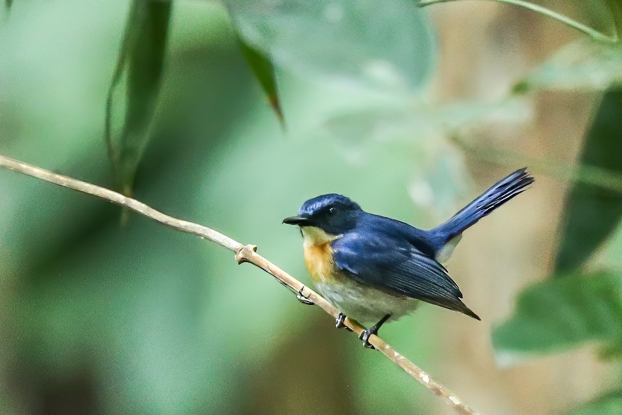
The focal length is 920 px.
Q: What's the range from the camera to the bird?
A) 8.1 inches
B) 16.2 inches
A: B)
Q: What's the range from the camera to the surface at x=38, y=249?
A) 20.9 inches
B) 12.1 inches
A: A)
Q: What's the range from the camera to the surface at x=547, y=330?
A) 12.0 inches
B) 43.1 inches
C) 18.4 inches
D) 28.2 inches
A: C)
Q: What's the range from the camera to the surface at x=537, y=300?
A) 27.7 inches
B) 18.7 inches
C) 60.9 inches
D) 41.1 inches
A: B)
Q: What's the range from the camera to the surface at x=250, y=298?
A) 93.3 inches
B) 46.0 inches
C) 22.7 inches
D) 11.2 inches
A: C)
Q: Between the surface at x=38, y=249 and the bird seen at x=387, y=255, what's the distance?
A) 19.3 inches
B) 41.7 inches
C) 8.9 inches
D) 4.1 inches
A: C)
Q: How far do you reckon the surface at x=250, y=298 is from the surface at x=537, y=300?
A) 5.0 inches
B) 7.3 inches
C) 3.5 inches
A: B)
